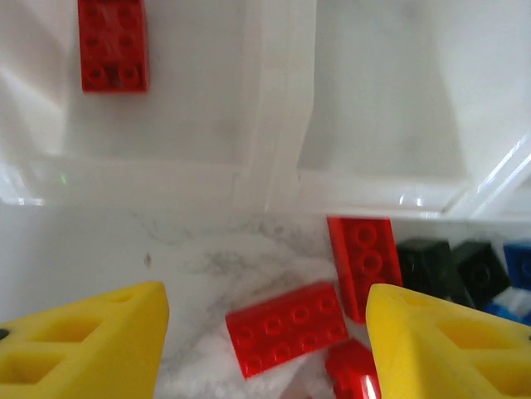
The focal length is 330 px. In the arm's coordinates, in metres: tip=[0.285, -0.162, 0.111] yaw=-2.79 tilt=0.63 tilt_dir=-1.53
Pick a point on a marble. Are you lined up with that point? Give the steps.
Marble: pixel (220, 263)
Going straight down, the gripper lands at: (232, 260)
Gap right in the picture ≈ -0.007 m
Gap up in the picture ≈ -0.002 m
Picture right, in the arm's axes = (cos(yaw), sin(yaw)) = (cos(-2.79), sin(-2.79)) = (-0.939, -0.344)
Picture up, in the arm's axes = (-sin(yaw), cos(yaw)) = (0.344, -0.939)
Move = gap right · picture right + gap up · picture up = -0.007 · (-0.939, -0.344) + (-0.002) · (0.344, -0.939) = (0.006, 0.004) m
Goal = tip + move = (0.285, -0.162) + (0.006, 0.004) = (0.291, -0.158) m
Distance to move = √(0.006² + 0.004²) = 0.007 m
Lined up (within 0.02 m)? 0.007 < 0.02, so yes
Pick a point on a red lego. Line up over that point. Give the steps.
Red lego: pixel (301, 322)
Going straight down, the gripper lands at: (232, 260)
Gap right in the picture ≈ 0.036 m
Gap up in the picture ≈ -0.030 m
Picture right, in the arm's axes = (cos(yaw), sin(yaw)) = (cos(-2.79), sin(-2.79)) = (-0.939, -0.344)
Picture up, in the arm's axes = (-sin(yaw), cos(yaw)) = (0.344, -0.939)
Move = gap right · picture right + gap up · picture up = 0.036 · (-0.939, -0.344) + (-0.030) · (0.344, -0.939) = (-0.044, 0.016) m
Goal = tip + move = (0.285, -0.162) + (-0.044, 0.016) = (0.241, -0.146) m
Distance to move = √((-0.044)² + 0.016²) = 0.047 m
Lined up before the move (within 0.02 m)? 0.047 ≥ 0.02, so no
